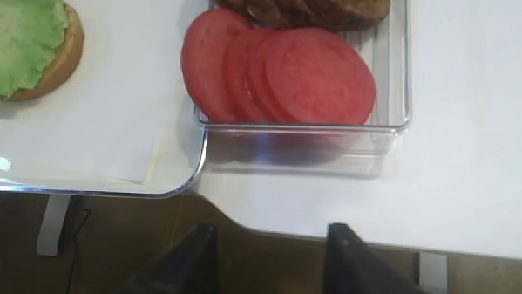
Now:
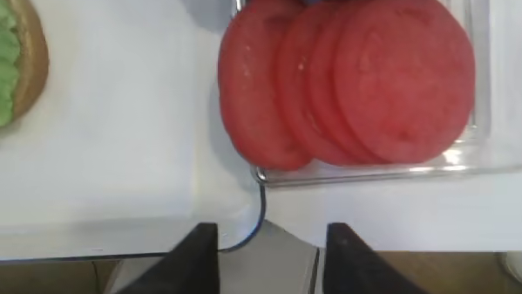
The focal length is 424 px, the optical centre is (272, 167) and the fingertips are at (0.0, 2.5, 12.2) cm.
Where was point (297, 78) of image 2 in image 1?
[240, 59]
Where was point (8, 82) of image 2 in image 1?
[45, 60]
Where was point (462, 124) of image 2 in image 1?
[362, 121]
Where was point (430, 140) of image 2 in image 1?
[337, 121]
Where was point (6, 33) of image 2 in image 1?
[58, 31]
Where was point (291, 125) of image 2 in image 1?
[231, 86]
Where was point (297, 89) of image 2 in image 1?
[239, 65]
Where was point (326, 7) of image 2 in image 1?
[271, 31]
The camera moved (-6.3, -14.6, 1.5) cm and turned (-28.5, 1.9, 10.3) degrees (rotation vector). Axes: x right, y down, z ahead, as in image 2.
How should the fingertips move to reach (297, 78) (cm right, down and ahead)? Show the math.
Match in image 1: (240, 59)
Lens distortion: small
With the camera's turn undone = (240, 59) rotated by (28.5, -1.9, -10.3) degrees = (165, -212)
Shift in y = -212 - 78 = -290 px
Pixels from centre = -212 - 167 = -379 px
Depth = (focal length * move down - pixels from centre * move ahead) / shift = (424 * (-14.6) - (-379) * 1.5) / (-290) = (-6190.4 - (-568.5)) / (-290) = -5621.9 / (-290) = 19.4 cm
Right of the camera = (x - centre x) * depth / focal length = (297 - 272) * 19.4 / 424 = 1.1 cm
Down from the camera = (y - centre y) * depth / focal length = (78 - 167) * 19.4 / 424 = -4.1 cm
From the fingertips = (right, down, depth) - fingertips = (1.1, -4.1, 19.4) - (0.0, 2.5, 12.2) = (1.1, -6.6, 7.2) cm
Would the fingertips close on that exact spot? no
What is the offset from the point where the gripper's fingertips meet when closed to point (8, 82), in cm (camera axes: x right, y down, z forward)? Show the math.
Match in image 1: (45, 60)
Lens distortion: small
With the camera's turn undone = (45, 60) rotated by (28.5, -1.9, -10.3) degrees = (-85, -162)
Shift in y = -162 - 82 = -244 px
Pixels from centre = -162 - 167 = -329 px
Depth = (focal length * move down - pixels from centre * move ahead) / shift = (424 * (-14.6) - (-329) * 1.5) / (-244) = (-6190.4 - (-493.5)) / (-244) = -5696.9 / (-244) = 23.3 cm
Right of the camera: about -14.3 cm
Down from the camera: about -4.6 cm
From the fingertips = (right, down, depth) - fingertips = (-14.3, -4.6, 23.3) - (0.0, 2.5, 12.2) = (-14.3, -7.1, 11.1) cm
Would the fingertips close on that exact spot? no
